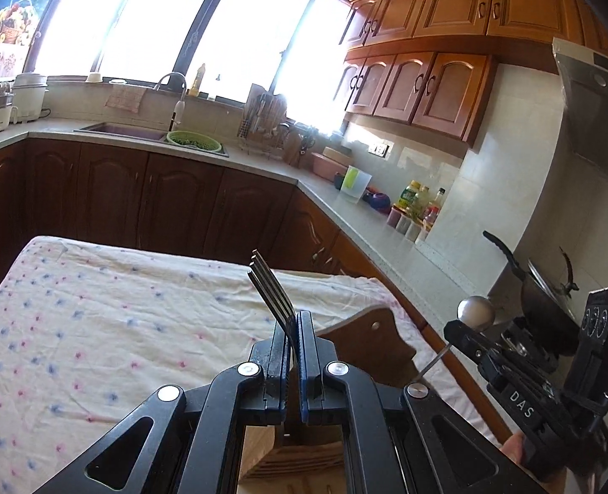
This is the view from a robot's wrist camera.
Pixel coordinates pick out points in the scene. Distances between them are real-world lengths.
1. Please estimate how far point x=203, y=344 lies from point x=459, y=118.
I get 41.4 in.
2. camera distance: point x=266, y=227 less than point x=203, y=344? Reply YES or NO.
NO
3. In the actual world, point x=121, y=191 is how far from point x=309, y=165?
The distance is about 45.2 in.
4. Quick check: how far is point x=266, y=227 from point x=217, y=338?
Looks like 40.5 in.
5. the depth at point x=309, y=165?
That's 64.9 in.
6. How much farther than point x=217, y=338 is point x=459, y=118 from the camera?
Something like 17.6 in.
7. So how far away from us is point x=116, y=230 in this picture?
39.8 in.
